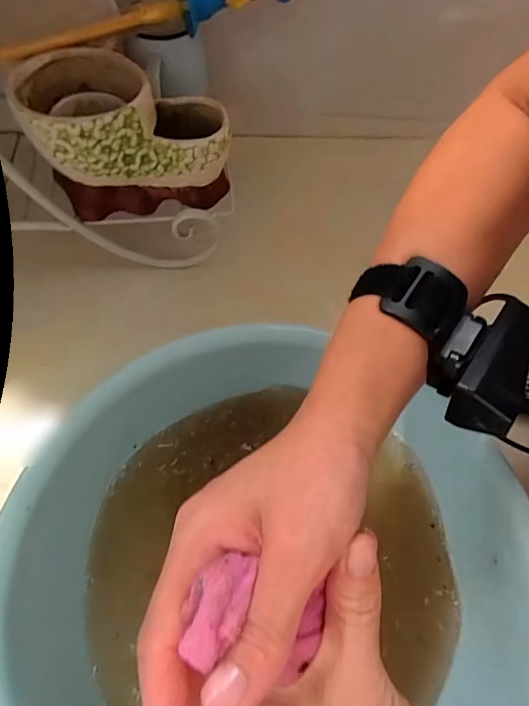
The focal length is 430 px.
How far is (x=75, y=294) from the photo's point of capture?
0.53 meters

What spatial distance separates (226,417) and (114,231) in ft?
0.86

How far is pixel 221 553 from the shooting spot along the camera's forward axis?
16.9 cm

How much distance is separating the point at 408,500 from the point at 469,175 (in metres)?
0.27

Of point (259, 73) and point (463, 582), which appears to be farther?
point (259, 73)

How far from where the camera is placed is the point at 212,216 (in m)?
0.48

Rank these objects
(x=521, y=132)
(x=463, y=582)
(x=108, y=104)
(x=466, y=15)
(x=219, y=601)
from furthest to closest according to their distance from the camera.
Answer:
(x=466, y=15), (x=108, y=104), (x=463, y=582), (x=521, y=132), (x=219, y=601)

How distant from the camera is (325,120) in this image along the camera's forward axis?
66.7cm

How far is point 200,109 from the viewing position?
17.57 inches

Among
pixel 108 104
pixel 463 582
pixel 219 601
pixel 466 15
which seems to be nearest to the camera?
pixel 219 601

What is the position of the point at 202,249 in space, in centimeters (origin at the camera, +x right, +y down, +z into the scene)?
(-7.3, -12.2, 50.8)

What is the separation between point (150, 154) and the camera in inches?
15.95

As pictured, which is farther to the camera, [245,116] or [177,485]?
[245,116]

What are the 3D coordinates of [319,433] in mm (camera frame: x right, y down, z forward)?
(24, 34, 185)

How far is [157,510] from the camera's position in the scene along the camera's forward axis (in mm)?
367

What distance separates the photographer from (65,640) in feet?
1.19

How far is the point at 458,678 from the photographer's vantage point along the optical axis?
11.68 inches

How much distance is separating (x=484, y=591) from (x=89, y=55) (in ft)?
1.85

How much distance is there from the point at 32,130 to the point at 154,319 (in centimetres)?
23.8

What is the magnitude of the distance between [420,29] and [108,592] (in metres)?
0.76

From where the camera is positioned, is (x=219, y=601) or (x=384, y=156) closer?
(x=219, y=601)

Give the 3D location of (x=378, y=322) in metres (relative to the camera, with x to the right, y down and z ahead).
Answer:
(0.054, -0.015, 0.203)

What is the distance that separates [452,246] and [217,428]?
25.4 cm
